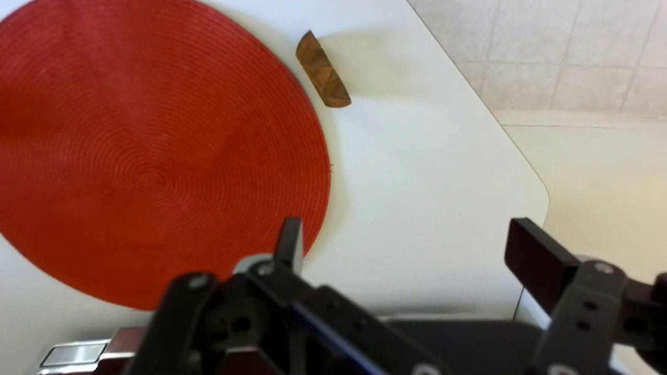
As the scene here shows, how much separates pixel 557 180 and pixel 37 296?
1.039 m

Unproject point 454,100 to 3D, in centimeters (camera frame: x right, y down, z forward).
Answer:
(12.3, -9.1, 39.5)

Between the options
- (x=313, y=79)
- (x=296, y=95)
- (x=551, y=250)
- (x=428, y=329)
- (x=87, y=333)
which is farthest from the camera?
(x=87, y=333)

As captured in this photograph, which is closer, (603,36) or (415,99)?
(415,99)

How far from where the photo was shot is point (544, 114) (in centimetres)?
119.4

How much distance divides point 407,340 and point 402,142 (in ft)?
1.151

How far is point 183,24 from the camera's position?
13.61 inches

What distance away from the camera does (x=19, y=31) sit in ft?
1.111

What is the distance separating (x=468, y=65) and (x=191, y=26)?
955 mm

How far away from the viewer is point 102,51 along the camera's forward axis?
351 millimetres

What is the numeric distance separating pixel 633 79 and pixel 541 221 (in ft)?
3.328

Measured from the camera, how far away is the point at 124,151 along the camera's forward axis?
396 mm

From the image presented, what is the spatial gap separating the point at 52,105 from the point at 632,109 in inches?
58.12

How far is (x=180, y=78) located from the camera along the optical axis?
36.7cm

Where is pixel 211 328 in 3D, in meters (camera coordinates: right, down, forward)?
(-0.034, 0.039, 0.106)

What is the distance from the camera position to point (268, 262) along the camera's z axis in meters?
0.117

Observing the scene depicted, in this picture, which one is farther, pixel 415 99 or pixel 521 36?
pixel 521 36

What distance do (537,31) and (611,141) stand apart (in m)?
0.377

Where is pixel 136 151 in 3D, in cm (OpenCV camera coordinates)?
(-20.6, -3.8, 39.6)

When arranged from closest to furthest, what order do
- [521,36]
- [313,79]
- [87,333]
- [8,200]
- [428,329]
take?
[428,329] → [313,79] → [8,200] → [87,333] → [521,36]

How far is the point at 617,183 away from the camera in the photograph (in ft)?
3.049

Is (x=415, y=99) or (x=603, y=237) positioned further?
(x=603, y=237)

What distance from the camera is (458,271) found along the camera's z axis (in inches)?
19.78
